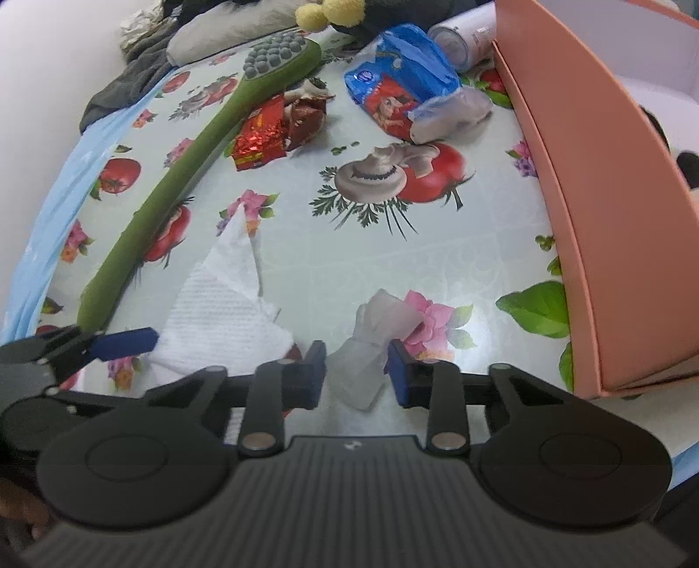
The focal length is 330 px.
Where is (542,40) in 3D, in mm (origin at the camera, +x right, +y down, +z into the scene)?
(118, -145, 139)

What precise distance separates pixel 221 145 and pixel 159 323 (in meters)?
0.210

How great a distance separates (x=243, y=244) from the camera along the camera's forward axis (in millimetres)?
244

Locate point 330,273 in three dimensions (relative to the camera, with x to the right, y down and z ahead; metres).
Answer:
(-0.016, 0.001, 0.217)

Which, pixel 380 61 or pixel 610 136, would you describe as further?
pixel 380 61

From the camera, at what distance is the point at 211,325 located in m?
0.213

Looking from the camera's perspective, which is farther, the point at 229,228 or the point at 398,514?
the point at 229,228

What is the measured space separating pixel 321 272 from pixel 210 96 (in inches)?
14.90

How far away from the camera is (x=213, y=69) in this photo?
1.465ft

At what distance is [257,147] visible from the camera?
0.932ft

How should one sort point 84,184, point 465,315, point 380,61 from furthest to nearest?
1. point 84,184
2. point 380,61
3. point 465,315

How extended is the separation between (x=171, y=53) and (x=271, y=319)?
2.322 feet

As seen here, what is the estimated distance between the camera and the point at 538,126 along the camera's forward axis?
192 millimetres

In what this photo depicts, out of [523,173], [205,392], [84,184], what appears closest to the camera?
[205,392]

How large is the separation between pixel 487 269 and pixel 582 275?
0.061m

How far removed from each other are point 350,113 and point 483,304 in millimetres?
225

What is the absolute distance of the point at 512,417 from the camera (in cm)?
6.5

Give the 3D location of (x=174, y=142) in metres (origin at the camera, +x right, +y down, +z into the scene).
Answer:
(-0.246, -0.177, 0.371)

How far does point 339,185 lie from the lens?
25.2 centimetres

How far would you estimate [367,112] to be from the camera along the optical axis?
290 mm

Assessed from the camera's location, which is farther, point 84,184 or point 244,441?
point 84,184

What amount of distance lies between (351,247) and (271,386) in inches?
5.69

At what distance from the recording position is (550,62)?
0.453ft
